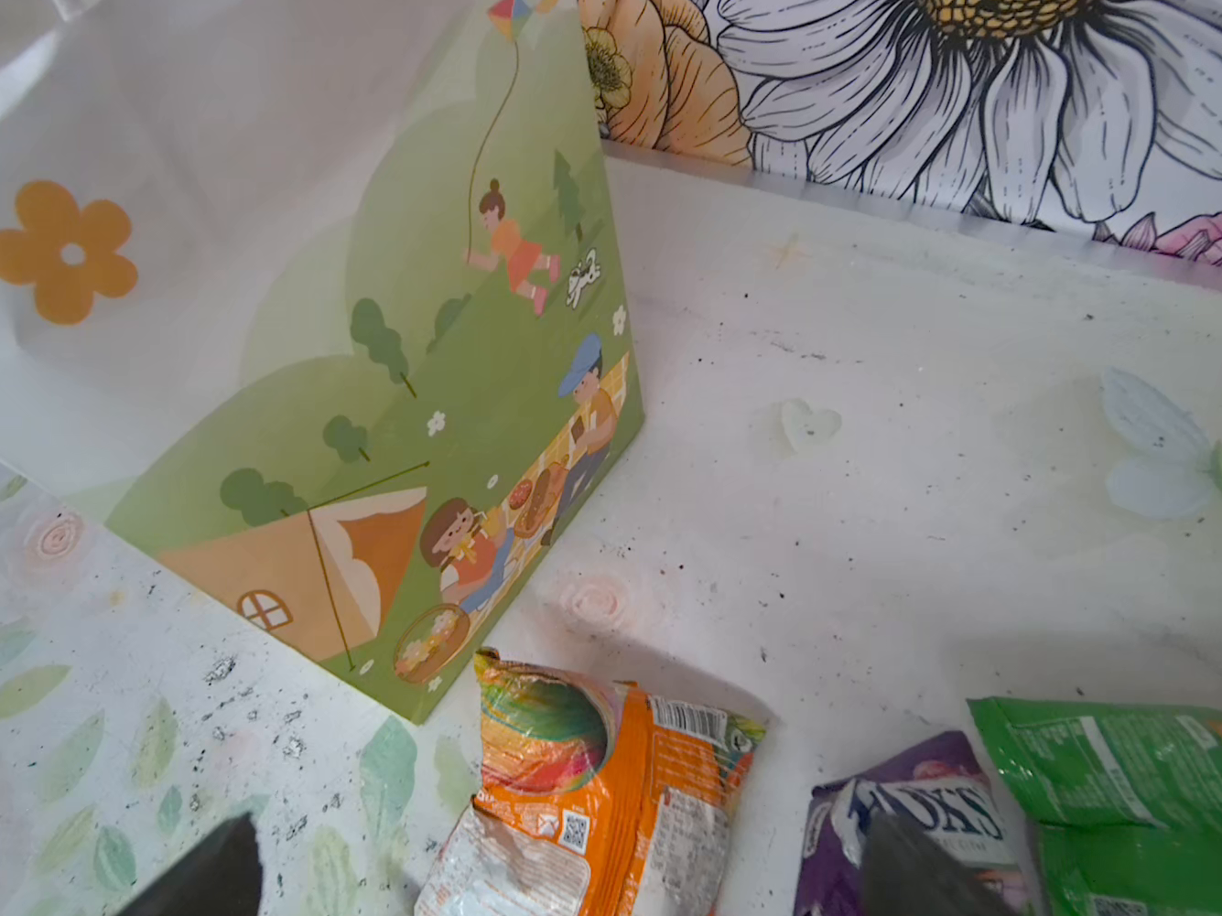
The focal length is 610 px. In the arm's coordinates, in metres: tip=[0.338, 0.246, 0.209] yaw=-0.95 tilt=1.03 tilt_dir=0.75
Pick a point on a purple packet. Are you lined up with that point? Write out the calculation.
Purple packet: at (929, 781)
Going straight down, the gripper lands at: (643, 879)
Gap right in the picture ≈ 0.109 m
Gap up in the picture ≈ 0.029 m
Picture right, in the arm's axes = (cos(yaw), sin(yaw)) = (cos(-0.95), sin(-0.95)) = (0.582, -0.813)
Picture up, in the arm's axes = (-sin(yaw), cos(yaw)) = (0.813, 0.582)
Move = gap right · picture right + gap up · picture up = 0.109 · (0.582, -0.813) + 0.029 · (0.813, 0.582) = (0.087, -0.072) m
Goal = tip + move = (0.338, 0.246) + (0.087, -0.072) = (0.425, 0.174) m
Length of the move = √(0.087² + (-0.072)²) = 0.113 m
Lined up (within 0.02 m)? 0.113 ≥ 0.02, so no
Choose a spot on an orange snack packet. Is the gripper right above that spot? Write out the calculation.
Orange snack packet: at (581, 858)
Going straight down, the gripper lands at: (643, 879)
Gap right in the picture ≈ -0.021 m
Gap up in the picture ≈ 0.007 m
Picture right, in the arm's axes = (cos(yaw), sin(yaw)) = (cos(-0.95), sin(-0.95)) = (0.582, -0.813)
Picture up, in the arm's axes = (-sin(yaw), cos(yaw)) = (0.813, 0.582)
Move = gap right · picture right + gap up · picture up = -0.021 · (0.582, -0.813) + 0.007 · (0.813, 0.582) = (-0.007, 0.021) m
Goal = tip + move = (0.338, 0.246) + (-0.007, 0.021) = (0.331, 0.267) m
Length of the move = √((-0.007)² + 0.021²) = 0.022 m
Lined up (within 0.02 m)? 0.022 ≥ 0.02, so no
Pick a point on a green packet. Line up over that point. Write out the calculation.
Green packet: at (1155, 759)
Going straight down, the gripper lands at: (643, 879)
Gap right in the picture ≈ 0.172 m
Gap up in the picture ≈ 0.029 m
Picture right, in the arm's axes = (cos(yaw), sin(yaw)) = (cos(-0.95), sin(-0.95)) = (0.582, -0.813)
Picture up, in the arm's axes = (-sin(yaw), cos(yaw)) = (0.813, 0.582)
Move = gap right · picture right + gap up · picture up = 0.172 · (0.582, -0.813) + 0.029 · (0.813, 0.582) = (0.124, -0.123) m
Goal = tip + move = (0.338, 0.246) + (0.124, -0.123) = (0.462, 0.123) m
Length of the move = √(0.124² + (-0.123)²) = 0.175 m
Lined up to begin with (within 0.02 m)? 0.175 ≥ 0.02, so no
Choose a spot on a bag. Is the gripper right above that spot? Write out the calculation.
Bag: at (190, 213)
Going straight down, the gripper lands at: (643, 879)
Gap right in the picture ≈ -0.074 m
Gap up in the picture ≈ 0.115 m
Picture right, in the arm's axes = (cos(yaw), sin(yaw)) = (cos(-0.95), sin(-0.95)) = (0.582, -0.813)
Picture up, in the arm's axes = (-sin(yaw), cos(yaw)) = (0.813, 0.582)
Move = gap right · picture right + gap up · picture up = -0.074 · (0.582, -0.813) + 0.115 · (0.813, 0.582) = (0.050, 0.127) m
Goal = tip + move = (0.338, 0.246) + (0.050, 0.127) = (0.388, 0.373) m
Length of the move = √(0.050² + 0.127²) = 0.136 m
Lined up (within 0.02 m)? 0.136 ≥ 0.02, so no
